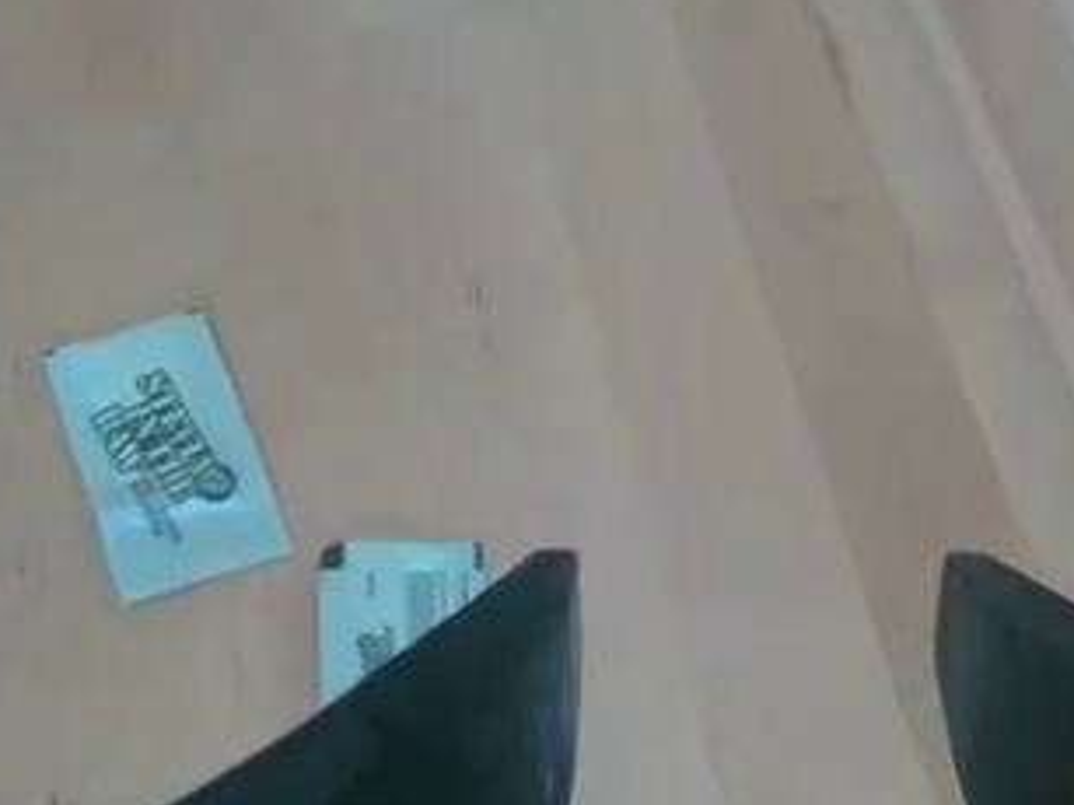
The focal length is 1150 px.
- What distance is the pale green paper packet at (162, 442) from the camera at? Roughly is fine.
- About 10 in
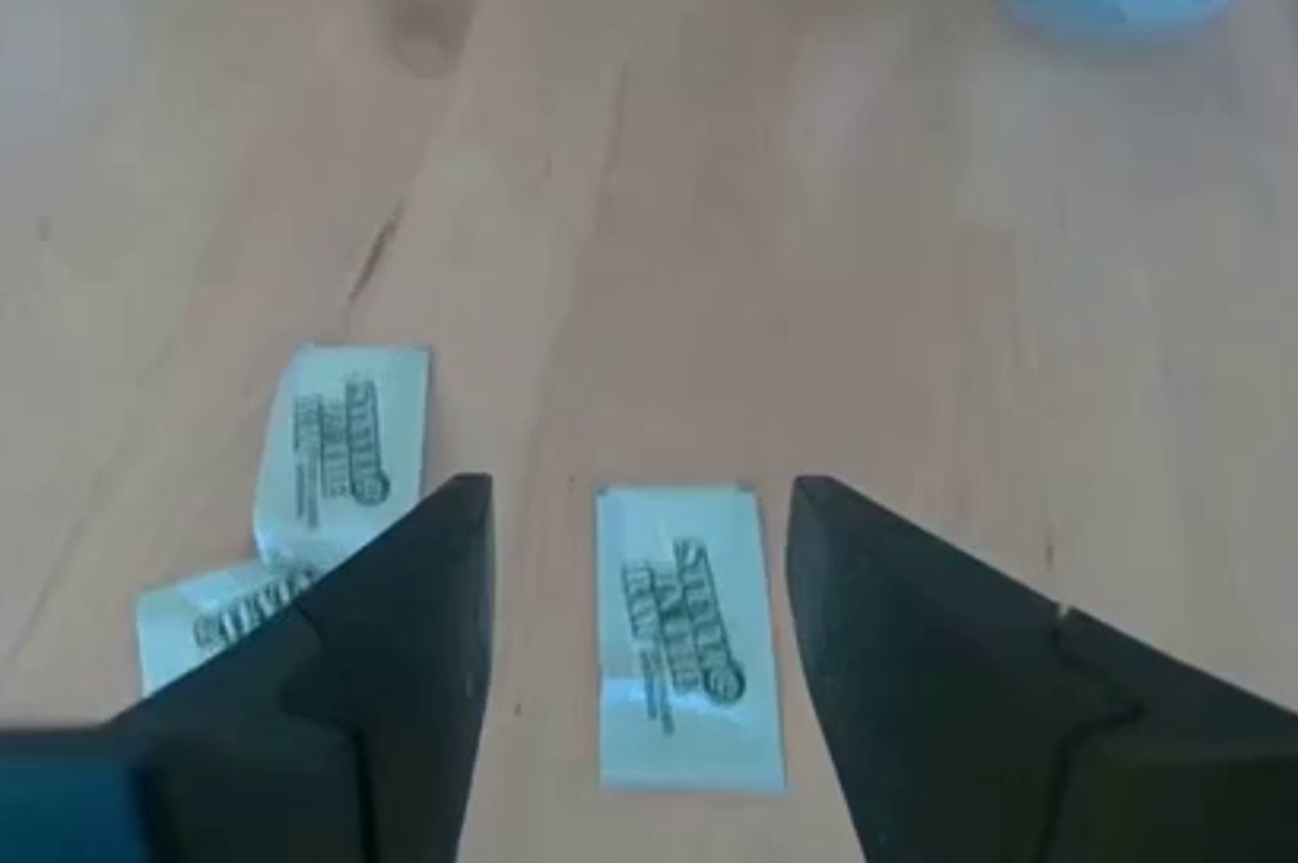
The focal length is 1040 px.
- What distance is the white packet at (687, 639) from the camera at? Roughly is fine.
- About 8 in
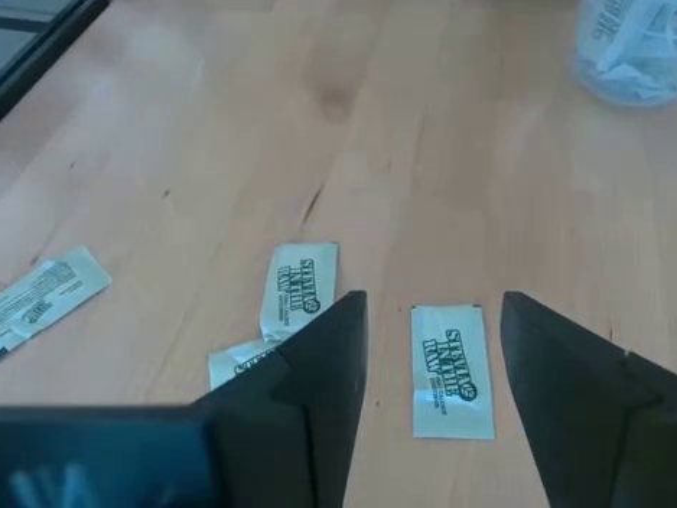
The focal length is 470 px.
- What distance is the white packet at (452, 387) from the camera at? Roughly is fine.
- About 8 in
